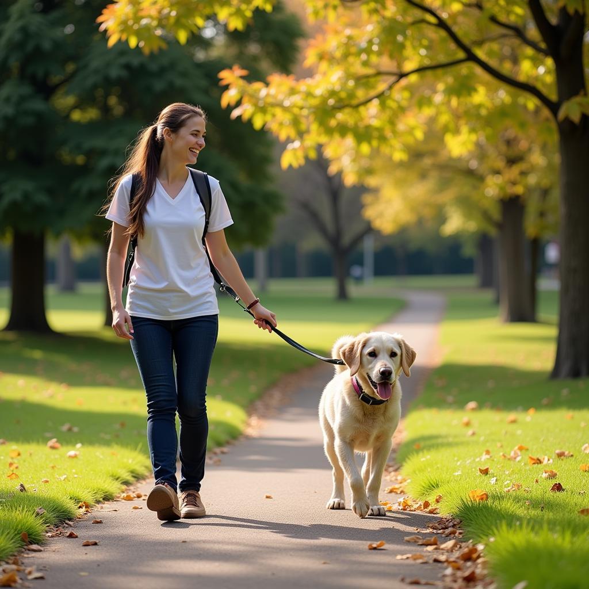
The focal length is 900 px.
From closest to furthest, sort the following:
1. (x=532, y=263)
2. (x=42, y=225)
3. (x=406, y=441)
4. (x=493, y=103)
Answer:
(x=406, y=441) < (x=493, y=103) < (x=42, y=225) < (x=532, y=263)

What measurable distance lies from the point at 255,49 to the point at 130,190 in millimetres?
17256

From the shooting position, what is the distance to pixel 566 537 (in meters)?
4.27

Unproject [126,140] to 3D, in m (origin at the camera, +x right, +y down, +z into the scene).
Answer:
(-3.16, -2.89, 17.00)

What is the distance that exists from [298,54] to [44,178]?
7.83 meters

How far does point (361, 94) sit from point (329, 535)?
363 inches

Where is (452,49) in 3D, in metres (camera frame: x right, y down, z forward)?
(2.42, -3.74, 13.79)

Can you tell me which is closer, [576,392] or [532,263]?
[576,392]

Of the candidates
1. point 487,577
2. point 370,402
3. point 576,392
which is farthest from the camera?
point 576,392

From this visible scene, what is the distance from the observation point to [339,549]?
489cm

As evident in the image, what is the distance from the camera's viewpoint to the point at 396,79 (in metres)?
12.4

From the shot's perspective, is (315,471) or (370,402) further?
(315,471)

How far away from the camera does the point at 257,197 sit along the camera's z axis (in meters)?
19.2

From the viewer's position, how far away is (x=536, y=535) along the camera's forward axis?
441 cm

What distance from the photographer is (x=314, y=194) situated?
49844mm

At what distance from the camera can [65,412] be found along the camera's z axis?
11.5 metres

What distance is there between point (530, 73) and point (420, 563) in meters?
11.2

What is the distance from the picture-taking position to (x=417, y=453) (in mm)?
8250

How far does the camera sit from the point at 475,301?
47.1m

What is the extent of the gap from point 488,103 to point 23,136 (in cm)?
917

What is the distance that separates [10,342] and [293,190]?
29.2 metres

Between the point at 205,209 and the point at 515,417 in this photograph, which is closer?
the point at 205,209

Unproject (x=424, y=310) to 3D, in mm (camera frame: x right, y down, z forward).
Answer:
(5525, 698, 38531)
